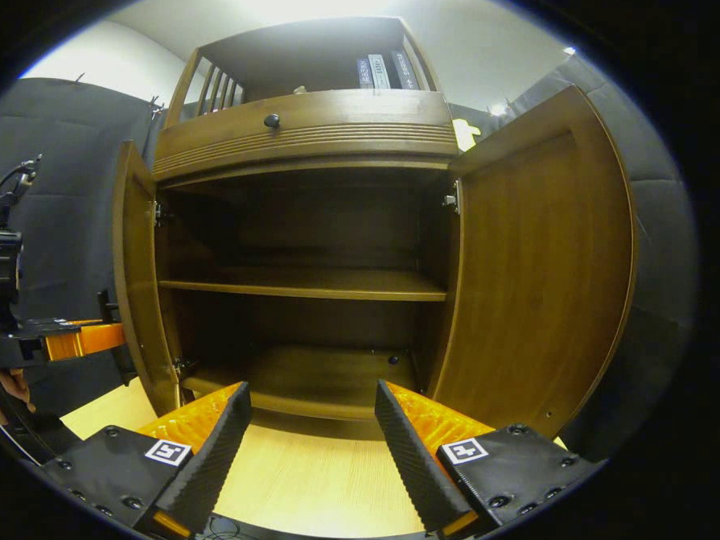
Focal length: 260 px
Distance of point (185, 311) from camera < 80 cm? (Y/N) Y
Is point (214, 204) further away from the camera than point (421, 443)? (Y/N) Y
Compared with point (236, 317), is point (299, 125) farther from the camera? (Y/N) N
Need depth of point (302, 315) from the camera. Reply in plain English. It's roughly 70.4 cm from the lens.
